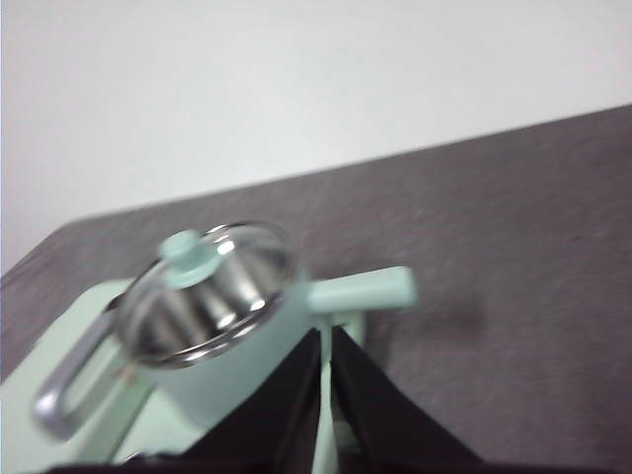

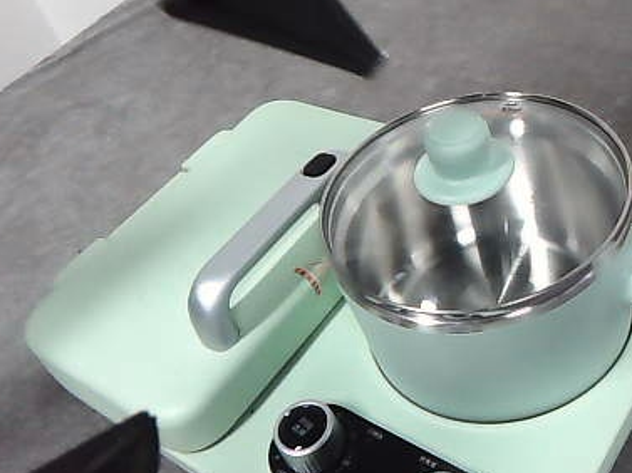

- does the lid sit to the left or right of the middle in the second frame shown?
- Right.
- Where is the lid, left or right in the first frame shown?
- Left.
